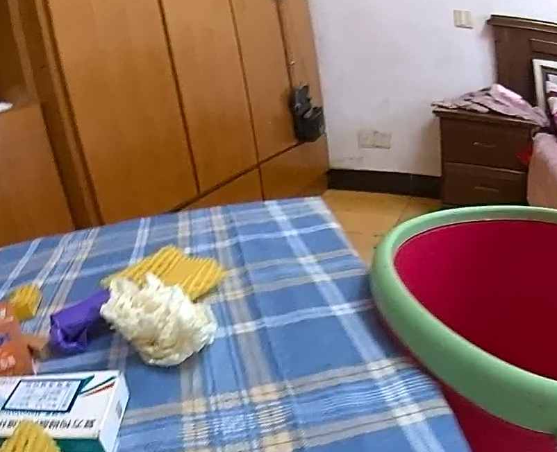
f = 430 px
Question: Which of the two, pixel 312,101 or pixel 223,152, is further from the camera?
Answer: Pixel 312,101.

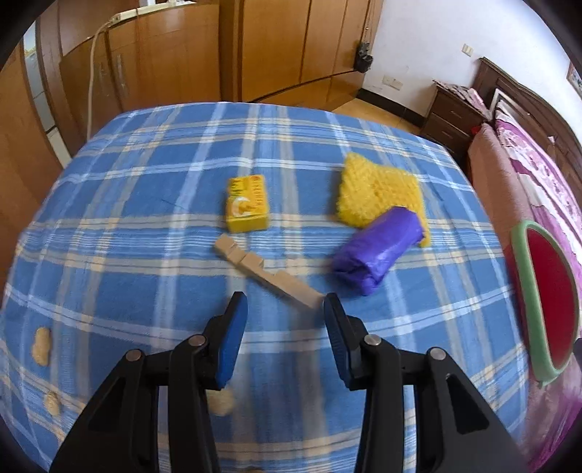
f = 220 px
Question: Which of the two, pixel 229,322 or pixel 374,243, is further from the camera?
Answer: Pixel 374,243.

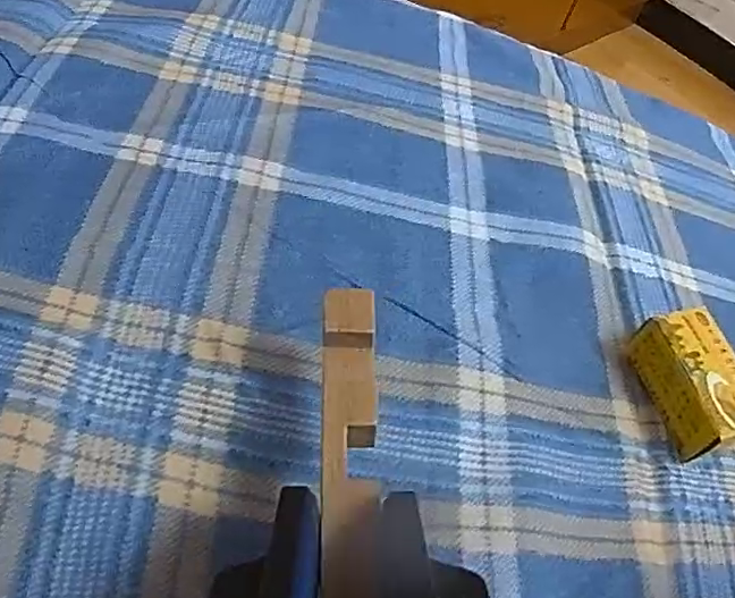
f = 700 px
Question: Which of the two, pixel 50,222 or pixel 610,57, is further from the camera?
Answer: Pixel 610,57.

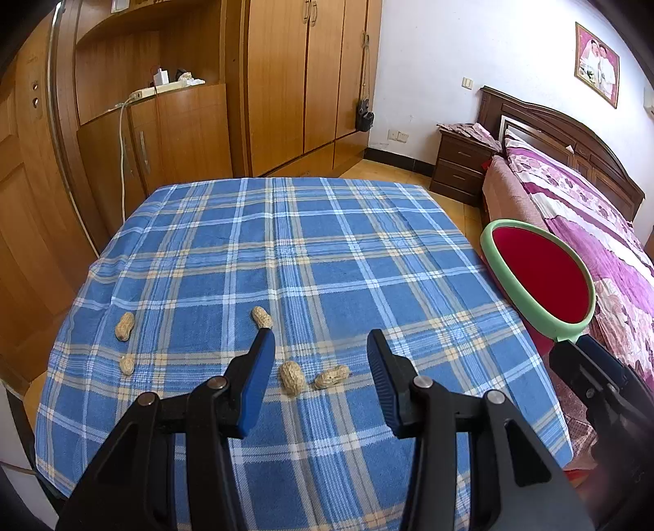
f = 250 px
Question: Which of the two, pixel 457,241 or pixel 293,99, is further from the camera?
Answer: Pixel 293,99.

